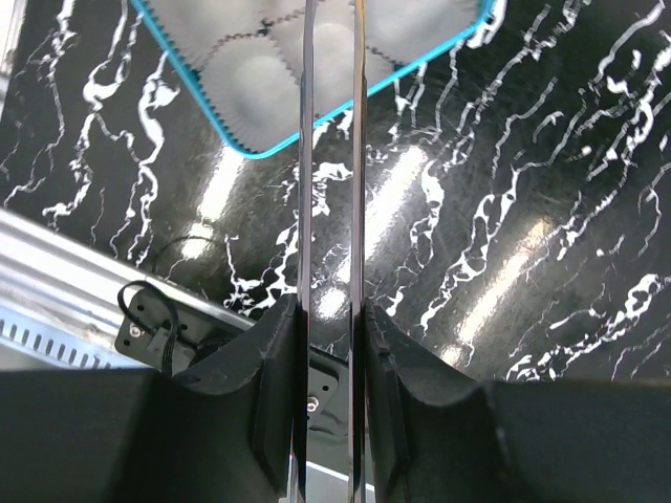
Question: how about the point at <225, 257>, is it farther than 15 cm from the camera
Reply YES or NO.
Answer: YES

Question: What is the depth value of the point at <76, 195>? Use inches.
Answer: ~12.8 in

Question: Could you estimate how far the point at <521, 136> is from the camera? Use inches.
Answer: ~12.3 in

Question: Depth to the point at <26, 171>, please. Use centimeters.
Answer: ~31.9 cm

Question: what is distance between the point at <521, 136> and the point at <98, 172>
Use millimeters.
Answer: ~332 mm

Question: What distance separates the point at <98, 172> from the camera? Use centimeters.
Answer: ~32.0 cm

